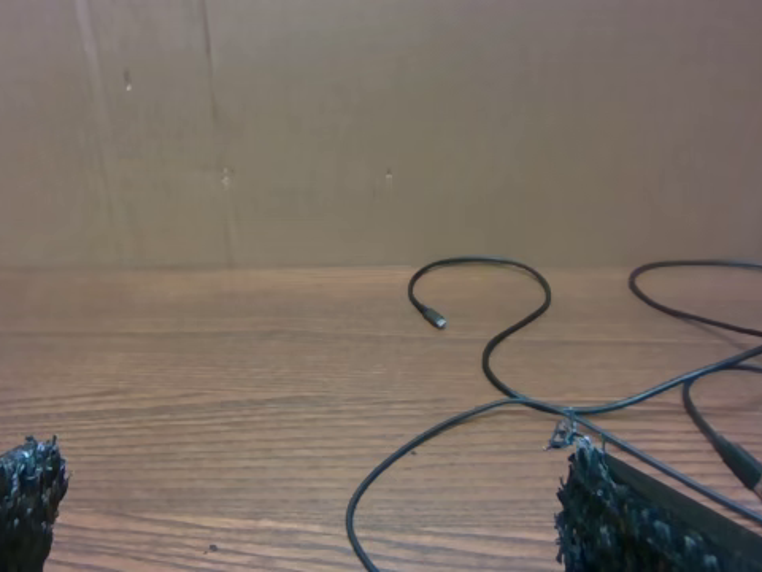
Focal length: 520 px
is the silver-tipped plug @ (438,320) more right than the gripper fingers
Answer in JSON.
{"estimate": true}

